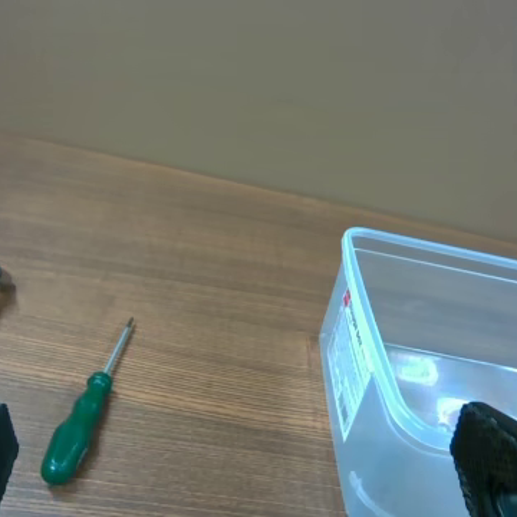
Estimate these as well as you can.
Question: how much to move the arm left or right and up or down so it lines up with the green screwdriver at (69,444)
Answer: Left by 0.089 m and down by 0.123 m.

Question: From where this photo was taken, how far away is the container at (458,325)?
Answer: 0.377 m.

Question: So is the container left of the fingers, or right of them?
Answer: Right.

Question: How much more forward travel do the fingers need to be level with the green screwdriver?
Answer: 0.106 m.

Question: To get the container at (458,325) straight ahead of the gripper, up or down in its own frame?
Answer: Down.

